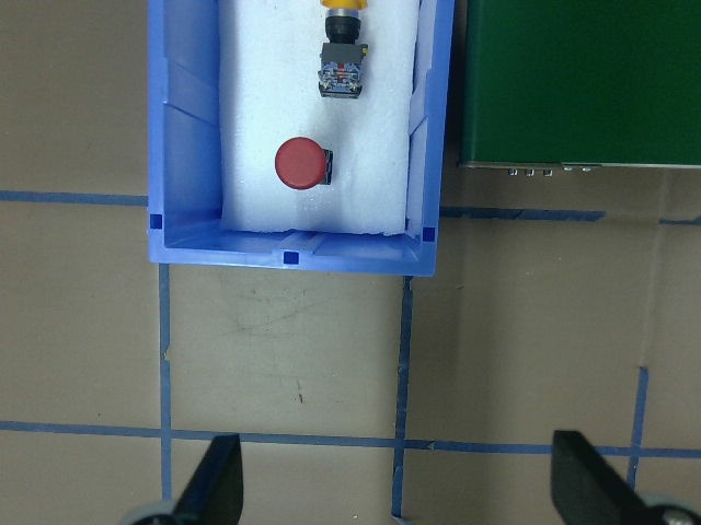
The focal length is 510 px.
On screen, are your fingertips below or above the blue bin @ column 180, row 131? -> below
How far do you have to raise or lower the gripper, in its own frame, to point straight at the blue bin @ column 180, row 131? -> 13.0 cm up
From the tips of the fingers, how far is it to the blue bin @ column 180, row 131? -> 29.5 cm
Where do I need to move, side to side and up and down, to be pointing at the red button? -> 5.2 cm to the left, then 10.7 cm up
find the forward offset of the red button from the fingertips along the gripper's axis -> 22.5 cm
